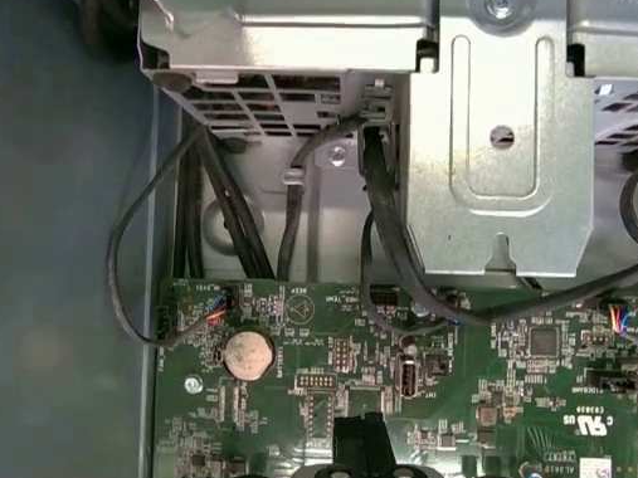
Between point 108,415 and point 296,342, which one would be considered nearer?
point 108,415

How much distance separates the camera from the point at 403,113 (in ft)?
0.45

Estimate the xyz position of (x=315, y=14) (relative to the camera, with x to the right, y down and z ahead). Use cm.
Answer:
(-0.1, -6.0, 13.1)

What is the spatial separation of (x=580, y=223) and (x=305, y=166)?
0.412ft

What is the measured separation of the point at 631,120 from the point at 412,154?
3.75 inches

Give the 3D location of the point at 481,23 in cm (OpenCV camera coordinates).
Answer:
(4.3, -5.7, 12.8)

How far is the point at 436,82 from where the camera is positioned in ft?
0.42

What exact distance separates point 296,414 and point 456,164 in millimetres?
132

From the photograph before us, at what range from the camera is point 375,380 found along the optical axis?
0.21m

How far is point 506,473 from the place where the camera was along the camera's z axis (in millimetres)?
206

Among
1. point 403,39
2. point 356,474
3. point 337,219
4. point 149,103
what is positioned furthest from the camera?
point 337,219

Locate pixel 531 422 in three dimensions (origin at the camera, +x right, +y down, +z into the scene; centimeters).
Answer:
(8.9, 7.6, 20.6)

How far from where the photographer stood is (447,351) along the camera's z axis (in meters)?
0.21

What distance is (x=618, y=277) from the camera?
0.19 meters

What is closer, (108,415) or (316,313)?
(108,415)

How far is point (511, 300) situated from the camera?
0.21m

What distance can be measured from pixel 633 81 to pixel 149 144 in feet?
0.56

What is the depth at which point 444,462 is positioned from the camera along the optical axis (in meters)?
0.21

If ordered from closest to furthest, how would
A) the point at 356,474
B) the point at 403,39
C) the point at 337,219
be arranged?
the point at 356,474
the point at 403,39
the point at 337,219

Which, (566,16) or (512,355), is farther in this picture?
(512,355)

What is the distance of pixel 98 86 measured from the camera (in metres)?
0.16

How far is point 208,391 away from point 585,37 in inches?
7.35

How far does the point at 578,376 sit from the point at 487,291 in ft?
0.17
